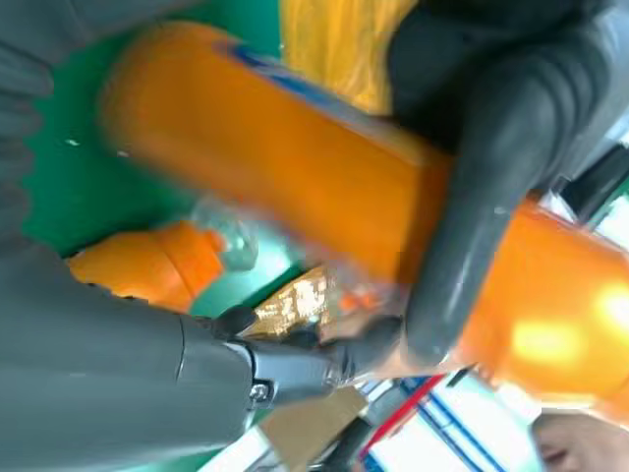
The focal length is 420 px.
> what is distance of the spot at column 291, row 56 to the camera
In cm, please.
28.1 cm
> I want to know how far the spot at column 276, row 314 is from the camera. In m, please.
0.494 m
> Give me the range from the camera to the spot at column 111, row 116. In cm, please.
22.7 cm
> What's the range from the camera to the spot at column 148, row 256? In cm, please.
26.7 cm
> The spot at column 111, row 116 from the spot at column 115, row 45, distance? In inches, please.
1.5 in
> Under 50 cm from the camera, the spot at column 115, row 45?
yep
